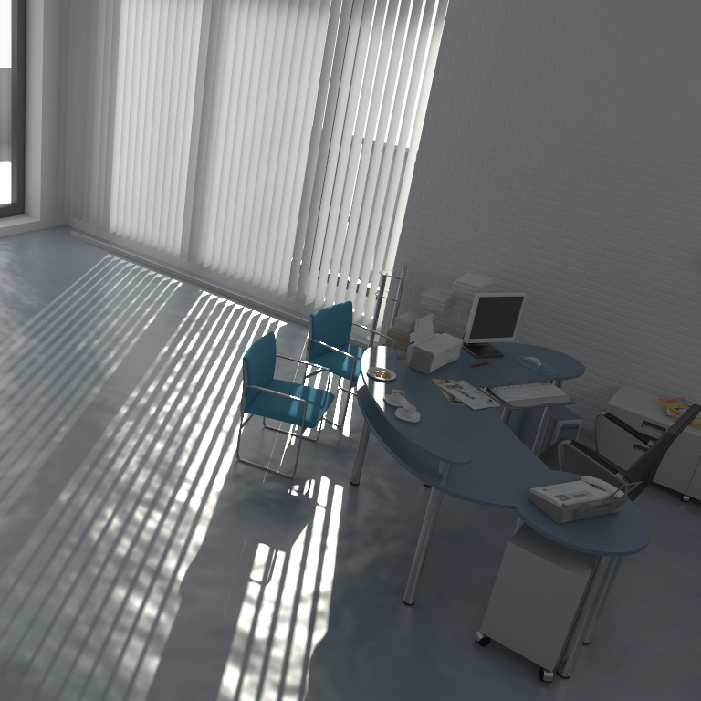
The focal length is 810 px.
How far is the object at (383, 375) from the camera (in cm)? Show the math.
Edges: (367, 371), (396, 376)
Physical size ≈ 16.0 cm
Size in the image = √((396 − 367)² + (376 − 371)²) = 29 px
Distance = focal length × physical size ÷ size in the image = 810 × 16.0 ÷ 29 = 446.9 cm
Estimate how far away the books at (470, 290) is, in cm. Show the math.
Edges: (453, 286), (490, 287)
Physical size ≈ 27.8 cm
Size in the image = √((490 − 453)² + (287 − 286)²) = 37 px
Distance = focal length × physical size ÷ size in the image = 810 × 27.8 ÷ 37 = 608.6 cm
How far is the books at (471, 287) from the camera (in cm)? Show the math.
Edges: (453, 283), (485, 289)
Physical size ≈ 24.0 cm
Size in the image = √((485 − 453)² + (289 − 283)²) = 33 px
Distance = focal length × physical size ÷ size in the image = 810 × 24.0 ÷ 33 = 589.1 cm
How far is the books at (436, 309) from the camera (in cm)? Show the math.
Edges: (420, 308), (454, 306)
Physical size ≈ 26.0 cm
Size in the image = √((454 − 420)² + (308 − 306)²) = 34 px
Distance = focal length × physical size ÷ size in the image = 810 × 26.0 ÷ 34 = 619.4 cm
